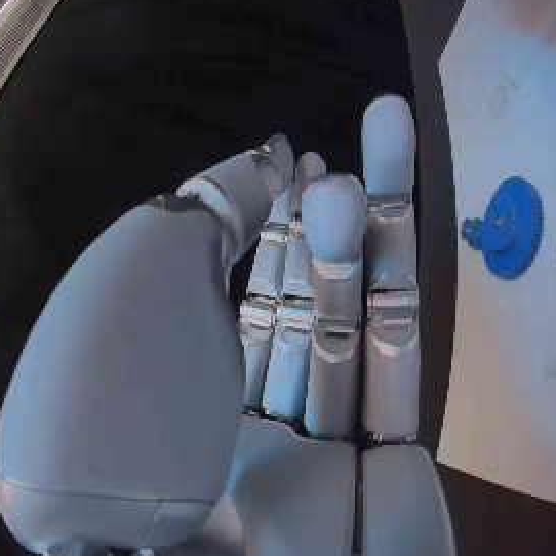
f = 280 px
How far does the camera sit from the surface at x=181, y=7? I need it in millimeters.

803 millimeters

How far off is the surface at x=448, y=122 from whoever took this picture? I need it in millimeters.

296 millimeters

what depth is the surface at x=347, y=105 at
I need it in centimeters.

73.0 centimeters

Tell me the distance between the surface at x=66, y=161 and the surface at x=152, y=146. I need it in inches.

12.5 inches

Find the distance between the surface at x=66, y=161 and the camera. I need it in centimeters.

68.2 centimeters

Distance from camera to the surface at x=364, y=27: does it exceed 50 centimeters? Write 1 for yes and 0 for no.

1

